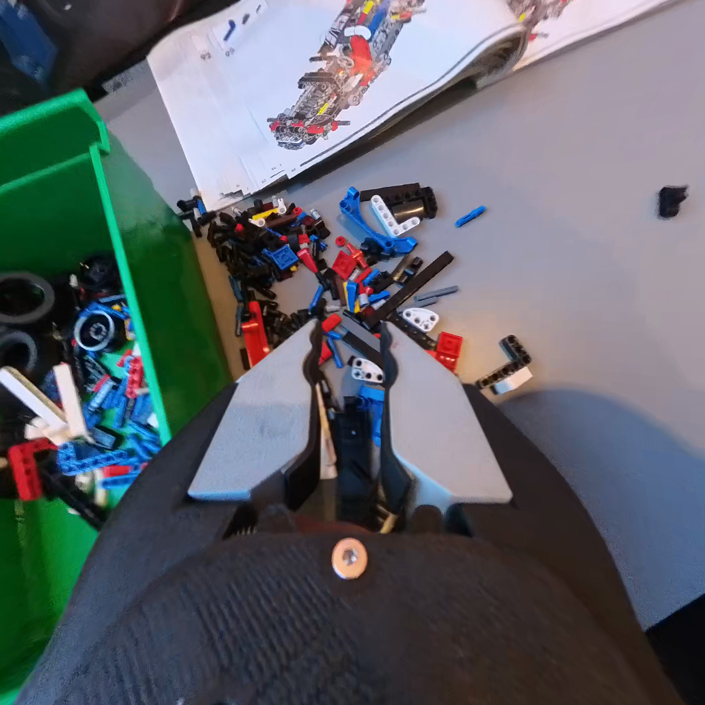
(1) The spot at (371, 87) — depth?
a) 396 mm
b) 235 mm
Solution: b
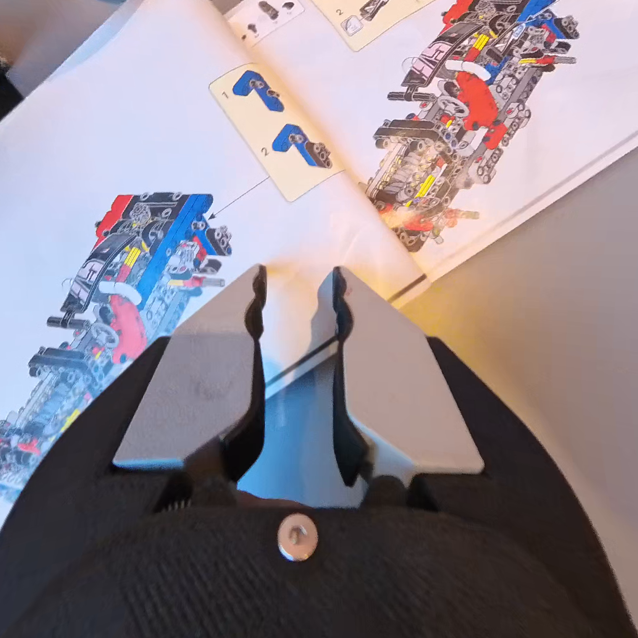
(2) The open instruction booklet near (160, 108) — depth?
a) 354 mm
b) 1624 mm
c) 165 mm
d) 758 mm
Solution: c
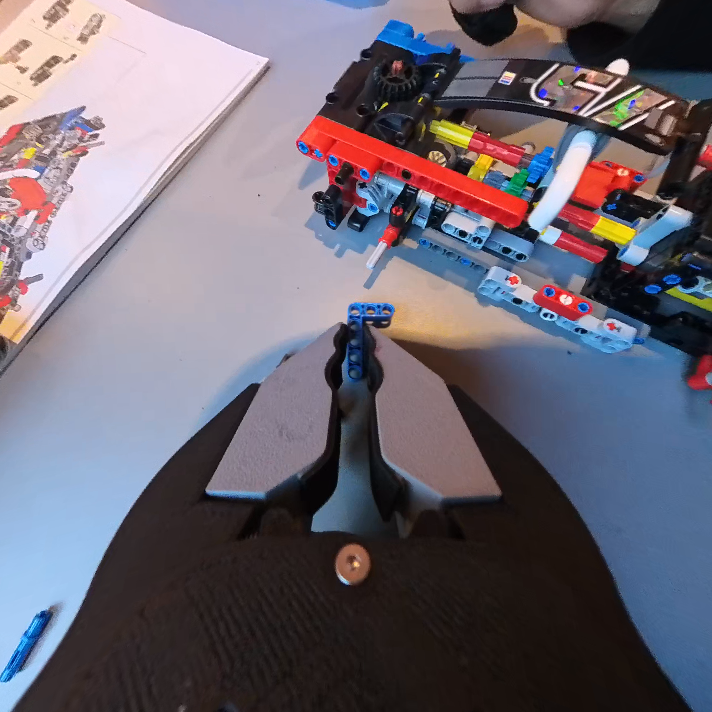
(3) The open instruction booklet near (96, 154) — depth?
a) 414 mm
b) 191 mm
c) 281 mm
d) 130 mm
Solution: b
